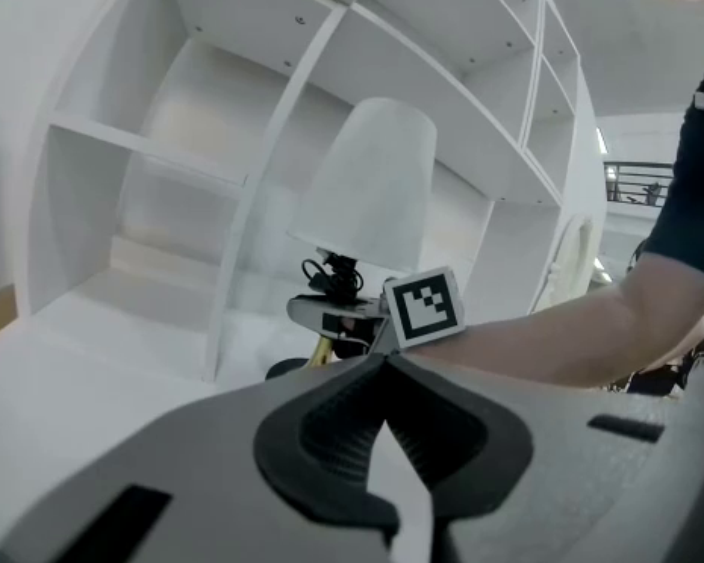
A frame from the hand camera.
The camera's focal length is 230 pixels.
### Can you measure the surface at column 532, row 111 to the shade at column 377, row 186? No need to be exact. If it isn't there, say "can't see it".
47 centimetres

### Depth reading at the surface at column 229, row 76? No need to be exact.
33 centimetres

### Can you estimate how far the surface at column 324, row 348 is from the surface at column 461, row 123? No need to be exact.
45 centimetres

